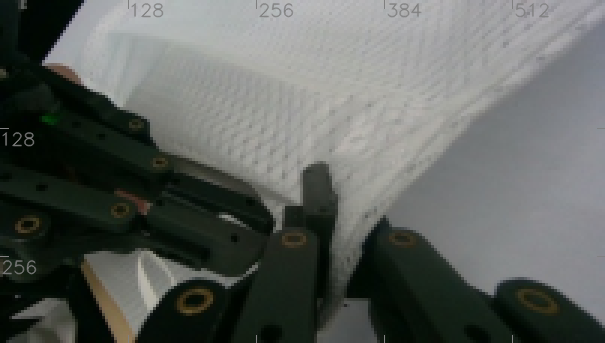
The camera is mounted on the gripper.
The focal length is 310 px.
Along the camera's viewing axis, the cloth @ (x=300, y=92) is 0.148 m out.
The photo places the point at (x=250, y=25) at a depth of 0.207 m.
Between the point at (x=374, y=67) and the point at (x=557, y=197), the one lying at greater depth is the point at (x=374, y=67).
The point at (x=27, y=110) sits 0.106 m from the camera.
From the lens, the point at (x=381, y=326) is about 0.069 m away.
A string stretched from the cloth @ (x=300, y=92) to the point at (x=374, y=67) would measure 0.036 m.
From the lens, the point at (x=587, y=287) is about 0.104 m away.
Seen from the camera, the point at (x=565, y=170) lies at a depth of 0.115 m.
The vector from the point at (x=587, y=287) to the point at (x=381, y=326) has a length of 0.086 m.
